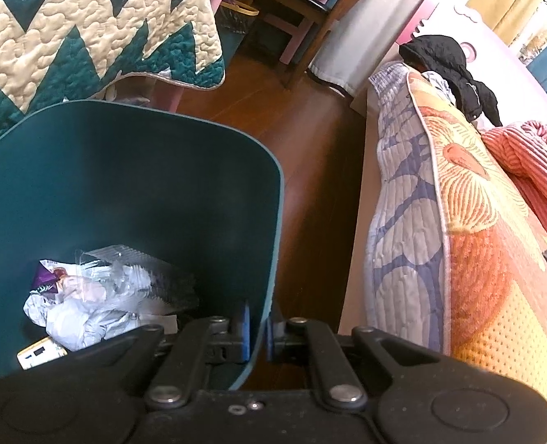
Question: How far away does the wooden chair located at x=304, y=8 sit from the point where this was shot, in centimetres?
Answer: It's about 105.7 cm away.

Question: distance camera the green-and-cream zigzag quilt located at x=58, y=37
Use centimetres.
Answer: Approximately 22.7 cm.

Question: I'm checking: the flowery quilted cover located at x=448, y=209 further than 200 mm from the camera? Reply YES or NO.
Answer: YES

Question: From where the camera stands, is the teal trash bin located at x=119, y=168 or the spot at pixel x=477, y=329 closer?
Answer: Closer: the spot at pixel x=477, y=329

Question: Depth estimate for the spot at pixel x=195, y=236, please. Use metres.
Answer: 0.265 m from the camera.

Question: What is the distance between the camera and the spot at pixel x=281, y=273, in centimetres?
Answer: I'd estimate 60.4 cm.

